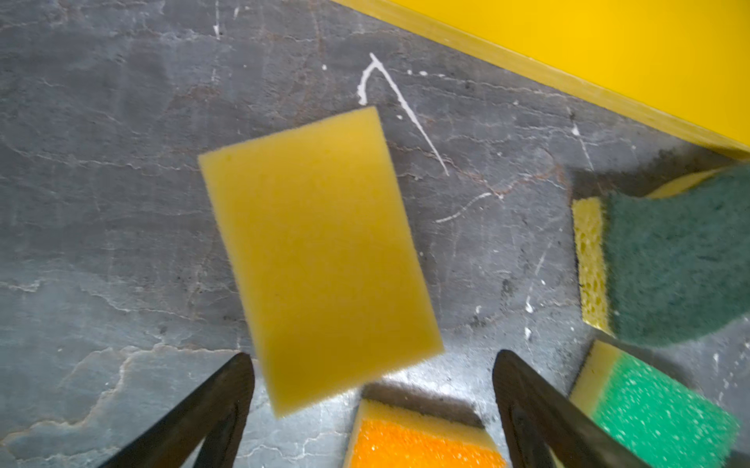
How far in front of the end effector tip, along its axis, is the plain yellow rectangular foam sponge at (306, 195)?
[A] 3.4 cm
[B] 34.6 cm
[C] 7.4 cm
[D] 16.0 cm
[A] 3.4 cm
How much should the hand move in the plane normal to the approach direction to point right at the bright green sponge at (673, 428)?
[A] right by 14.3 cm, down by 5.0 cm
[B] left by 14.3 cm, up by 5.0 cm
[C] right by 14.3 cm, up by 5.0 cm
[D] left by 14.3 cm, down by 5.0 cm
[A] right by 14.3 cm, down by 5.0 cm
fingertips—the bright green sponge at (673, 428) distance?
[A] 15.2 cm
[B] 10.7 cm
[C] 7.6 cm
[A] 15.2 cm
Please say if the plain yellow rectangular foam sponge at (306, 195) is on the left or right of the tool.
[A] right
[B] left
[B] left
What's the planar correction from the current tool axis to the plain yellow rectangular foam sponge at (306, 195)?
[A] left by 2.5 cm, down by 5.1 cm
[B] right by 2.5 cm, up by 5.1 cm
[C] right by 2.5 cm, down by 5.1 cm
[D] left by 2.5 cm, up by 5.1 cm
[D] left by 2.5 cm, up by 5.1 cm
